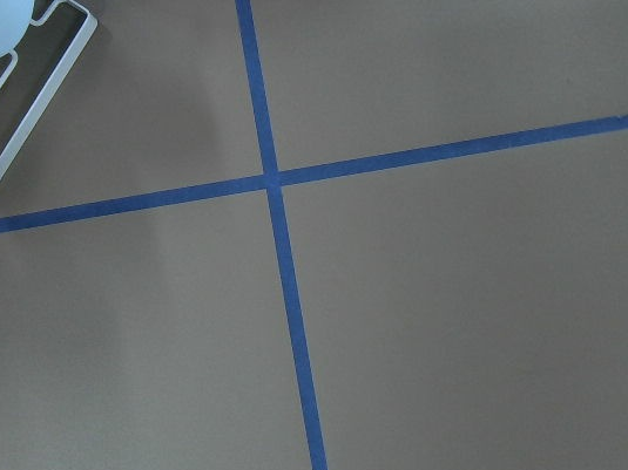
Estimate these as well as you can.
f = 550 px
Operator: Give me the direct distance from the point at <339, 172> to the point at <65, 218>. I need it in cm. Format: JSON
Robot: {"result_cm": 20.5}
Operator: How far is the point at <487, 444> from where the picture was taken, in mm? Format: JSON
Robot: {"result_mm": 404}
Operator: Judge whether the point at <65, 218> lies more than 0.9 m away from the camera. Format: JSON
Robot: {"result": false}
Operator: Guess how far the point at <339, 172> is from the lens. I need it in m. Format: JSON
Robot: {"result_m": 0.400}
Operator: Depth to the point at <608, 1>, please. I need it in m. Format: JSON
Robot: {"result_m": 0.408}
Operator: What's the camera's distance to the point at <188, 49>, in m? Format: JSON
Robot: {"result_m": 0.399}
